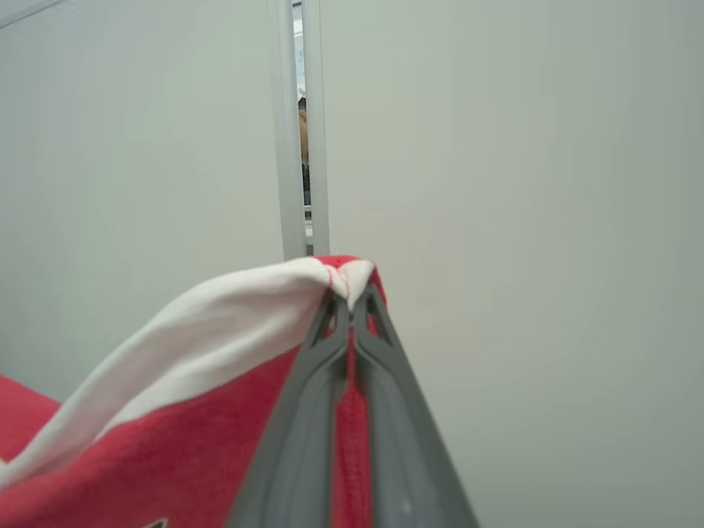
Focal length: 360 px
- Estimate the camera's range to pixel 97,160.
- 66.4 centimetres
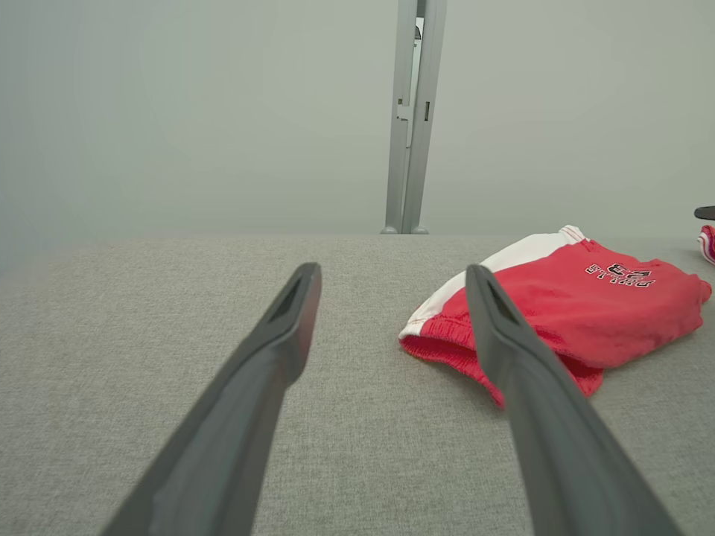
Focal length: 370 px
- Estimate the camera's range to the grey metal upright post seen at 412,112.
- 69.0 centimetres
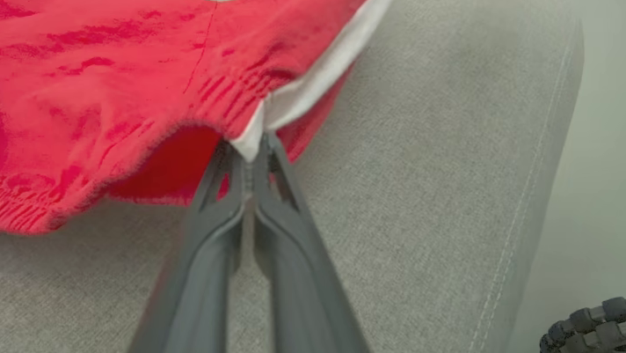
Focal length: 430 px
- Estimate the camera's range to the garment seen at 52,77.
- 24.3 centimetres
